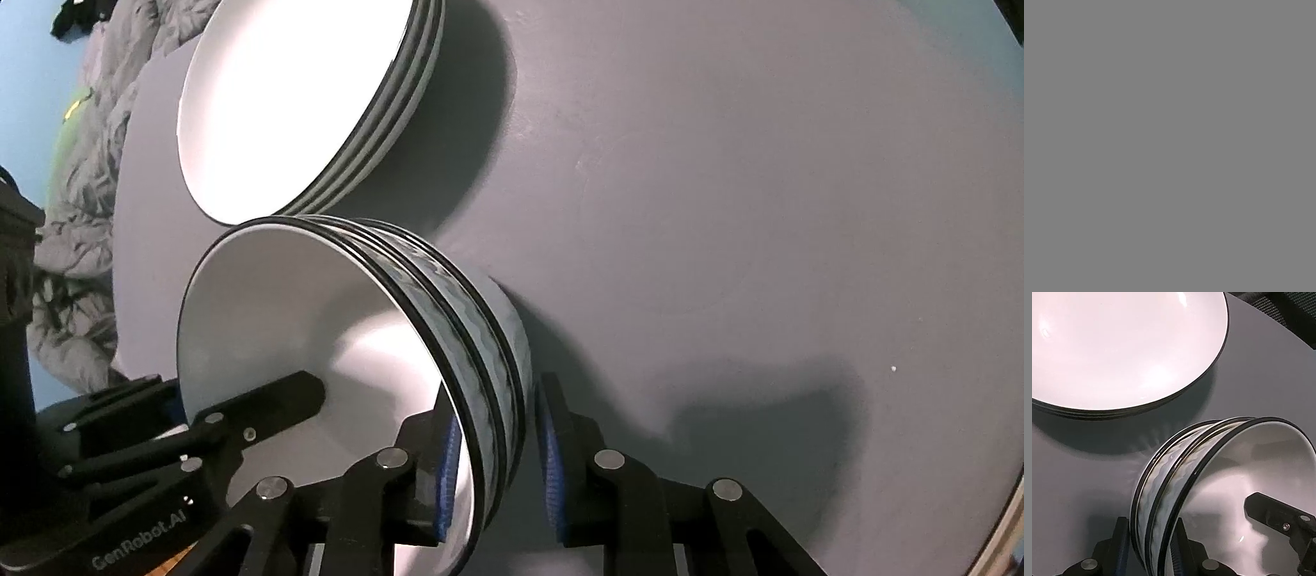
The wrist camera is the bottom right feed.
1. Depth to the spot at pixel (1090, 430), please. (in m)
Around 0.146 metres
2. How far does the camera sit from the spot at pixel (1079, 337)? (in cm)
Around 13.0 centimetres
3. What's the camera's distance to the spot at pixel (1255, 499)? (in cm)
Around 14.1 centimetres
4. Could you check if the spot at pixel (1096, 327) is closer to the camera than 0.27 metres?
Yes
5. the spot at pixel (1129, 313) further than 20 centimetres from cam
No
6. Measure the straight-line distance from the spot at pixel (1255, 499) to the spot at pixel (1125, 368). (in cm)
Around 12.8 centimetres
